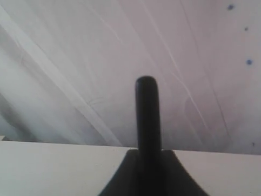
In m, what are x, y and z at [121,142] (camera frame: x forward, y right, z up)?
(0.858, -0.028, -0.142)

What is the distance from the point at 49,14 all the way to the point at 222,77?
37.2 cm

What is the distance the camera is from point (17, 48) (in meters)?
0.706

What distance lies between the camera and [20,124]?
110.4 centimetres

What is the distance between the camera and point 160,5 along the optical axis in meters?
0.440

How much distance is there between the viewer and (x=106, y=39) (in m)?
0.550

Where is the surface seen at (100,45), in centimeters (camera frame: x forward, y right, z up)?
(57.1, -6.4, 11.1)

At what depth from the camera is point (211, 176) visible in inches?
19.28

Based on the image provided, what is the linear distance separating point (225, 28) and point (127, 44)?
0.644ft

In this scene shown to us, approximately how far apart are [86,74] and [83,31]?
136 mm

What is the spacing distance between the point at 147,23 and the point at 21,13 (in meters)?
0.298

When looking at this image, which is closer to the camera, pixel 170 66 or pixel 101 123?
pixel 170 66

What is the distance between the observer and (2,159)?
0.883 meters

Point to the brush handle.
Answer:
[147,111]

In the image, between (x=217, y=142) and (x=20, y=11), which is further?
(x=217, y=142)

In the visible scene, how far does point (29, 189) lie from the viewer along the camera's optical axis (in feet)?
2.346

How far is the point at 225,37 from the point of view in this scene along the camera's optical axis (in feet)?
1.425

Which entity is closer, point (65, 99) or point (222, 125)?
point (222, 125)
